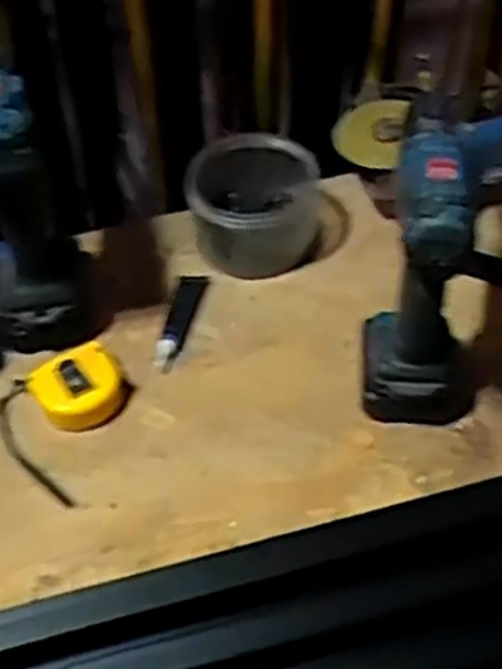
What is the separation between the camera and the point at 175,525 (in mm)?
645

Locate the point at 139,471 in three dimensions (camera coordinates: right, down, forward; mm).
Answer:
(-85, 104, 673)

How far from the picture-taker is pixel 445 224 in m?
0.532

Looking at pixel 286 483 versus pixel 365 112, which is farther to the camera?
pixel 365 112

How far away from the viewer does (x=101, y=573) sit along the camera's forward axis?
617 mm

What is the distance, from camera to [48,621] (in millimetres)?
568

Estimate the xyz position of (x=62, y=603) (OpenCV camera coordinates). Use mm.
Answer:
(-123, 176, 578)

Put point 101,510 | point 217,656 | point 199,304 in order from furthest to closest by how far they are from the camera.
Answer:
point 199,304, point 101,510, point 217,656

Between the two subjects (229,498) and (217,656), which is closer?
(217,656)

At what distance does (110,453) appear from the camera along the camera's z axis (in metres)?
0.682

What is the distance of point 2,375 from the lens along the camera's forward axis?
72.3 cm

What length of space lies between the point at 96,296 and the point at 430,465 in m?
0.314

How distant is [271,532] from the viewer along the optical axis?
63.1 centimetres

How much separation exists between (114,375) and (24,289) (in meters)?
0.101

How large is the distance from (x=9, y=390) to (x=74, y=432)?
0.066m

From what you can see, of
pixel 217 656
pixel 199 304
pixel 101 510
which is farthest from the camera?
pixel 199 304

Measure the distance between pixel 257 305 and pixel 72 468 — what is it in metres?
0.215

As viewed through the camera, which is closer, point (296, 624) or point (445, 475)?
point (296, 624)

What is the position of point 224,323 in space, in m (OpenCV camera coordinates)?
(-0.023, -0.009, 0.769)

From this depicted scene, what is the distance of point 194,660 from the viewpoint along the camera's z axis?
55.7cm

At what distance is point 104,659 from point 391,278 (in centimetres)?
40.6

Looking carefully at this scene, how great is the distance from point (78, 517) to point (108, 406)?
90mm

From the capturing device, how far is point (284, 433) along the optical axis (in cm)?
68.9
